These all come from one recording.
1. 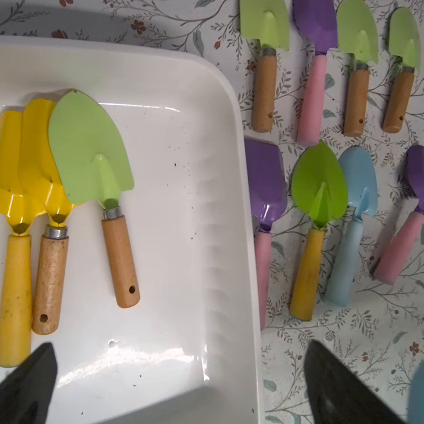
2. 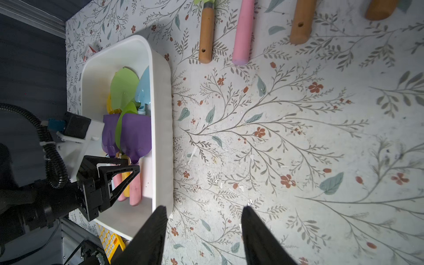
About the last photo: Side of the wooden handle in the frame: right.
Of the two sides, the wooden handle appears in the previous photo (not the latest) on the left.
